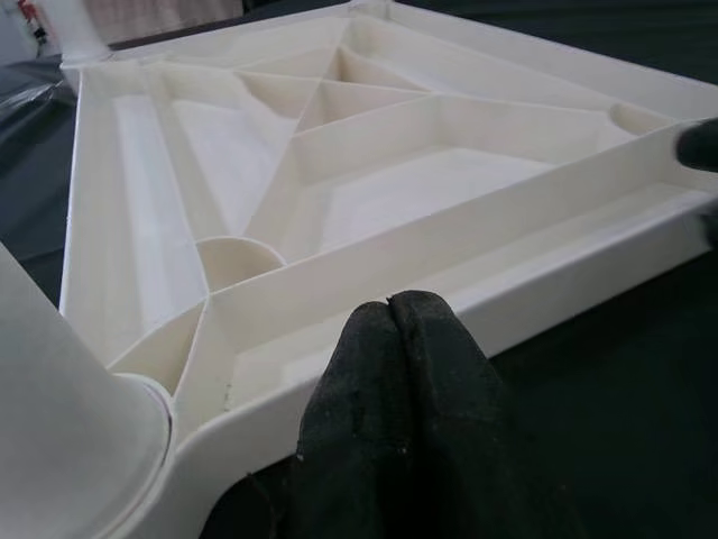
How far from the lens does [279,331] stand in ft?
0.48

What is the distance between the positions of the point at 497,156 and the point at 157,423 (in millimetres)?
200

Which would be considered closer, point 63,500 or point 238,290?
point 63,500

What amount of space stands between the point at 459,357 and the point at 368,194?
0.505 feet

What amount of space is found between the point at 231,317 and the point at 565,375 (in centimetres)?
10.3

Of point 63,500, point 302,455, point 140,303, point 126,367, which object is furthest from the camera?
point 140,303

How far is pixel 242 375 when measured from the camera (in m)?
0.14

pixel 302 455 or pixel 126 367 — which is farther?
pixel 126 367

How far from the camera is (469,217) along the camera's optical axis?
0.523ft

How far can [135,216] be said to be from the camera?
0.680ft

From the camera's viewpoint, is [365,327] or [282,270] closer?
[365,327]

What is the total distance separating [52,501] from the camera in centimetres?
8.4

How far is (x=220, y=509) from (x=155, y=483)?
0.03 metres

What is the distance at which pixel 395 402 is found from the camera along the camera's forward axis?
0.07 meters

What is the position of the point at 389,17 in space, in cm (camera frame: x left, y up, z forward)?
(-2.4, 21.8, 39.6)

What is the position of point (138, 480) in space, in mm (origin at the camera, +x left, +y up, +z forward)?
(46, -43, 95)

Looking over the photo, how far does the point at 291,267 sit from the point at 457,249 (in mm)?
61

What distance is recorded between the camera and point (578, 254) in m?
0.14

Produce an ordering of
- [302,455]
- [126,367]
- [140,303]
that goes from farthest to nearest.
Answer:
[140,303] → [126,367] → [302,455]

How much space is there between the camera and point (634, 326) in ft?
0.50

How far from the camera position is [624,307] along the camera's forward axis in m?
0.16

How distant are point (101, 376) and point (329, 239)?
0.11 metres

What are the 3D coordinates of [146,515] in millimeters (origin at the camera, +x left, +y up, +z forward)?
(44, -50, 94)
